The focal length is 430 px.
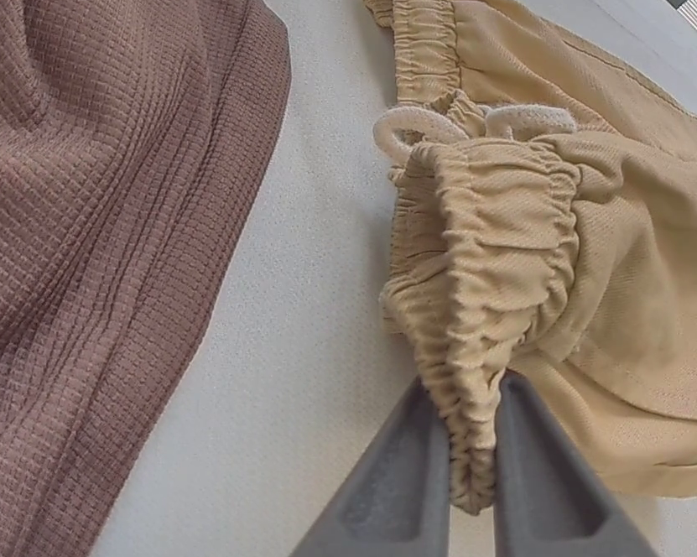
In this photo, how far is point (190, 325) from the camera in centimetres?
11.6

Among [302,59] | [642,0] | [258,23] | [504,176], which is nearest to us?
[504,176]

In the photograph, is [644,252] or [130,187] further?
[130,187]

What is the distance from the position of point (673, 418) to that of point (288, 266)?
0.409ft

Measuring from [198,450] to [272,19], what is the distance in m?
0.151

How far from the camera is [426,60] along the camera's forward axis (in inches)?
6.70

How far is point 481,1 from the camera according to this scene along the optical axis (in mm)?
173

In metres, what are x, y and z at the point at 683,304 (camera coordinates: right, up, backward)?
(0.100, -0.014, -0.111)

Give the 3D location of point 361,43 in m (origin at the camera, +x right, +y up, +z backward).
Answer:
(0.003, 0.109, -0.187)

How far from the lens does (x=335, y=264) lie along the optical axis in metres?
0.148

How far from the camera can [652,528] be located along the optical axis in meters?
0.156

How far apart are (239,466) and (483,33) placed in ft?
0.608

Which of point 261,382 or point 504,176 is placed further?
point 261,382

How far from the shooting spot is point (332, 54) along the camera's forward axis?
17.7cm

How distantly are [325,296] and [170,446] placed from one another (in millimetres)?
61

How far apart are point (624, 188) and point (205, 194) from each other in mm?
111

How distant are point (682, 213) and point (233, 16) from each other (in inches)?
6.66

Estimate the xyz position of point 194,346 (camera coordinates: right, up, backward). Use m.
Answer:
(-0.040, -0.018, -0.117)

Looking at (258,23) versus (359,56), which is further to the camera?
(359,56)

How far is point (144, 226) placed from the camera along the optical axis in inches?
4.36

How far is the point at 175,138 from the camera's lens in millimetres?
120

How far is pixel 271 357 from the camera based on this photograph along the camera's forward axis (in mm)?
128

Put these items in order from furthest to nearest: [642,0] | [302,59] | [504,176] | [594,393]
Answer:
[642,0]
[302,59]
[594,393]
[504,176]
